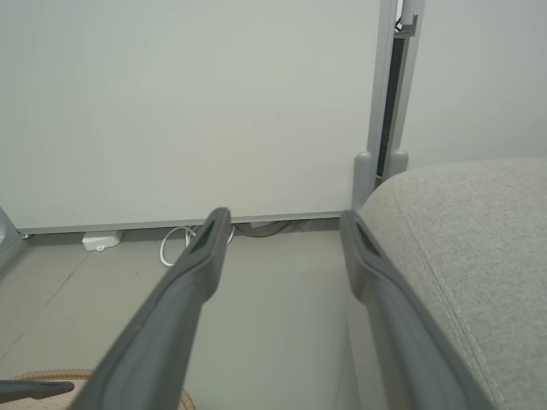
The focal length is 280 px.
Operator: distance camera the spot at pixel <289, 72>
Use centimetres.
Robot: 53.2 centimetres
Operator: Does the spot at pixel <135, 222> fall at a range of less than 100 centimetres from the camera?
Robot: yes
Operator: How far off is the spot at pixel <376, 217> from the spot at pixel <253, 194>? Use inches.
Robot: 16.2 inches
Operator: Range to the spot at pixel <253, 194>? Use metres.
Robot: 0.694 metres
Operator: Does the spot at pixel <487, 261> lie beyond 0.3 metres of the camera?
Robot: no
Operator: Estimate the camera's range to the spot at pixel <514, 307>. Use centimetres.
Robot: 16.5 centimetres
